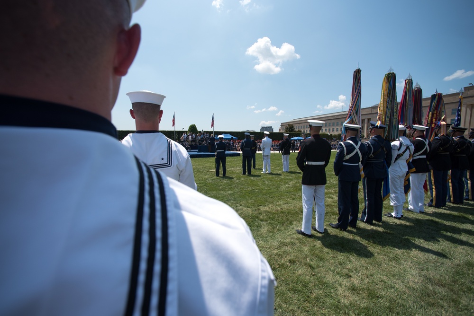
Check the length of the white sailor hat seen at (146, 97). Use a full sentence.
Measured along its longest side, the white sailor hat seen at (146, 97) is about 0.33m.

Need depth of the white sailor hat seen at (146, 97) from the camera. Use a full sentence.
The camera is separated from the white sailor hat seen at (146, 97) by 2.42m.

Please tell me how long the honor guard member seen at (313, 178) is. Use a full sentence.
The real-world length of the honor guard member seen at (313, 178) comes to approximately 1.63m.

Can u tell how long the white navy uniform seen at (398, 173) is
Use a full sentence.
In the real world, the longest dimension of the white navy uniform seen at (398, 173) is about 1.37m.

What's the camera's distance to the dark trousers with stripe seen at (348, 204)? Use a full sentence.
The distance between the camera and the dark trousers with stripe seen at (348, 204) comes out to 3.92m.

